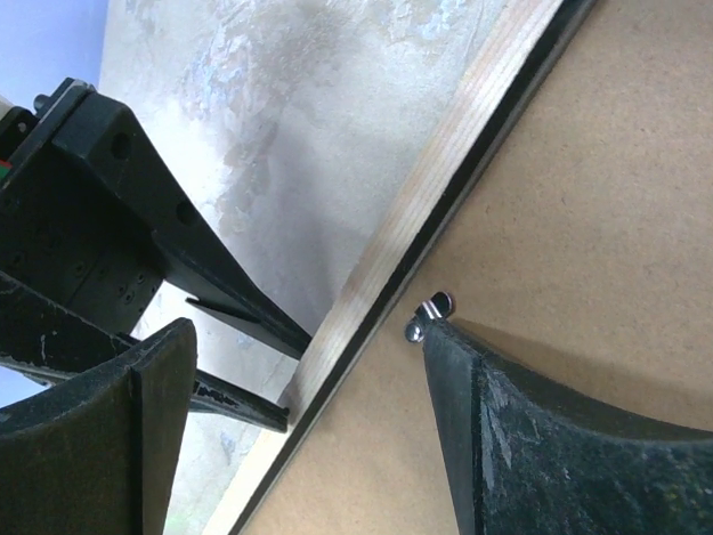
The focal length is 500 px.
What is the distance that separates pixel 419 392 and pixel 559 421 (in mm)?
91

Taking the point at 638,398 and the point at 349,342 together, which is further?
the point at 349,342

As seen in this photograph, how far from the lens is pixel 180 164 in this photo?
0.311 meters

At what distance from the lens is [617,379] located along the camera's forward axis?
0.120m

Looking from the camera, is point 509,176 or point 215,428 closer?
point 509,176

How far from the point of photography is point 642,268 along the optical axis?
117 mm

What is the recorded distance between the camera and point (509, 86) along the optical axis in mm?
128

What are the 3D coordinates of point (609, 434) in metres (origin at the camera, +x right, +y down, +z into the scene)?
(0.032, 0.021, 0.066)

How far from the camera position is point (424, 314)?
0.157m

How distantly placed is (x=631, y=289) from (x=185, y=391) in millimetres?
114

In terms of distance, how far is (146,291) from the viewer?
0.628ft

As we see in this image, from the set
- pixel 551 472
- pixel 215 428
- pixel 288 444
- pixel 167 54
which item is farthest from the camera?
pixel 167 54

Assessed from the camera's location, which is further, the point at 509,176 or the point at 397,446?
the point at 397,446

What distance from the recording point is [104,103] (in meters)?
0.132

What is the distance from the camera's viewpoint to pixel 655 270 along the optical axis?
0.377 ft

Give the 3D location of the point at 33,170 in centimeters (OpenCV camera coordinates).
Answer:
(-8.6, -2.6, 12.5)

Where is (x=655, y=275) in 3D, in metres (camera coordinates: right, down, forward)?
(0.066, 0.002, 0.115)

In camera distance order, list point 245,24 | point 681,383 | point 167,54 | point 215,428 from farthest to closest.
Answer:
point 167,54
point 215,428
point 245,24
point 681,383

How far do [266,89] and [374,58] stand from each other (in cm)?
7.3

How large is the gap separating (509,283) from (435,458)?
0.061 m

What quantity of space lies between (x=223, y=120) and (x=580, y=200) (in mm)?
204

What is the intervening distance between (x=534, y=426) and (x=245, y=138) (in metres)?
0.214

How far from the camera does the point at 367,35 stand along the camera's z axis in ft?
0.617
